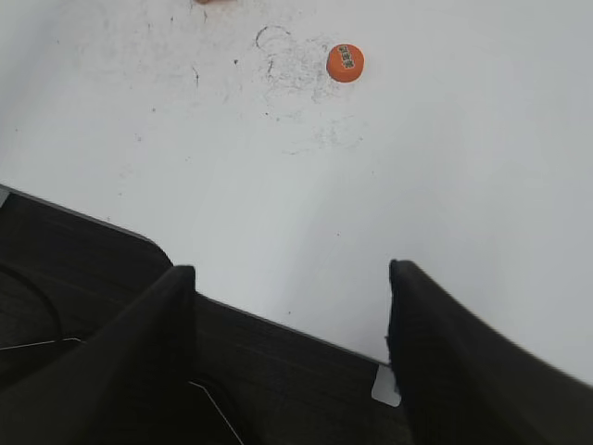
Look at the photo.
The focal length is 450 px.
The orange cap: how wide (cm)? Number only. 2.8
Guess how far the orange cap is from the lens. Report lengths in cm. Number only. 36.0
